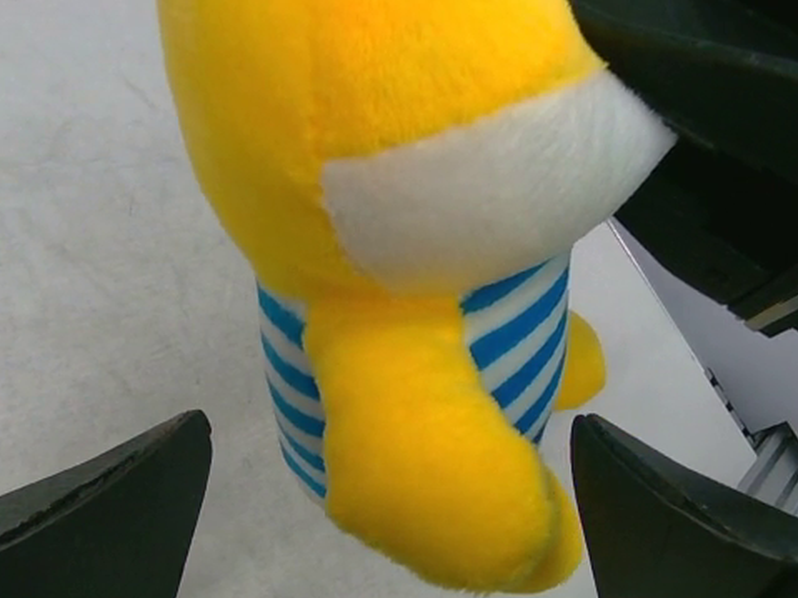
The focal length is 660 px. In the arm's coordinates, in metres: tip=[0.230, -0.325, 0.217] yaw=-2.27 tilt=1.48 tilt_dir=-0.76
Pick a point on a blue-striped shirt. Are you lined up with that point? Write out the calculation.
Blue-striped shirt: pixel (512, 317)
Where the gripper would land if it went straight down: (392, 425)
Gap right in the picture ≈ -0.004 m
Gap up in the picture ≈ 0.002 m
Picture right, in the arm's axes = (cos(yaw), sin(yaw)) = (cos(-2.27), sin(-2.27)) = (-0.644, -0.765)
Picture up, in the arm's axes = (-sin(yaw), cos(yaw)) = (0.765, -0.644)
Move = gap right × picture right + gap up × picture up = -0.004 × (-0.644, -0.765) + 0.002 × (0.765, -0.644) = (0.004, 0.002) m
Goal = tip + move = (0.230, -0.325) + (0.004, 0.002) = (0.234, -0.323) m
Distance to move = √(0.004² + 0.002²) = 0.004 m
Lined up (within 0.02 m)? 0.004 < 0.02, so yes
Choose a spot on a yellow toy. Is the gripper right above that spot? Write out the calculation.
Yellow toy: pixel (408, 130)
Where the gripper would land if it went straight down: (392, 425)
Gap right in the picture ≈ -0.041 m (as if seen from straight overhead; perspective puts the point's pixel right of the landing spot)
Gap up in the picture ≈ 0.001 m
Picture right, in the arm's axes = (cos(yaw), sin(yaw)) = (cos(-2.27), sin(-2.27)) = (-0.644, -0.765)
Picture up, in the arm's axes = (-sin(yaw), cos(yaw)) = (0.765, -0.644)
Move = gap right × picture right + gap up × picture up = -0.041 × (-0.644, -0.765) + 0.001 × (0.765, -0.644) = (0.027, 0.031) m
Goal = tip + move = (0.230, -0.325) + (0.027, 0.031) = (0.257, -0.294) m
Distance to move = √(0.027² + 0.031²) = 0.041 m
Lined up (within 0.02 m)? 0.041 ≥ 0.02, so no
